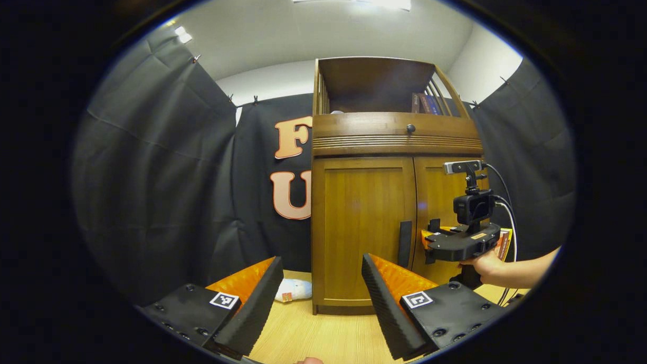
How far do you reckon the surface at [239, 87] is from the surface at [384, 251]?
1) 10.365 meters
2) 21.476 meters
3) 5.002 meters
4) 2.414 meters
4) 2.414 meters

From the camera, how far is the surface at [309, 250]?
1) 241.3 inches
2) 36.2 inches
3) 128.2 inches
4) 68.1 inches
2) 36.2 inches

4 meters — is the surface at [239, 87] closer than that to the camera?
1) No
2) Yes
2) Yes

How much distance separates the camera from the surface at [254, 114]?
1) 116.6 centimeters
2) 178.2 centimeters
1) 116.6 centimeters

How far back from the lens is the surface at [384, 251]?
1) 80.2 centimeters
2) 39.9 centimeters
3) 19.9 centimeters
2) 39.9 centimeters

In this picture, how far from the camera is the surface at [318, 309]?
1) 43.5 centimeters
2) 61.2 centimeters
1) 43.5 centimeters

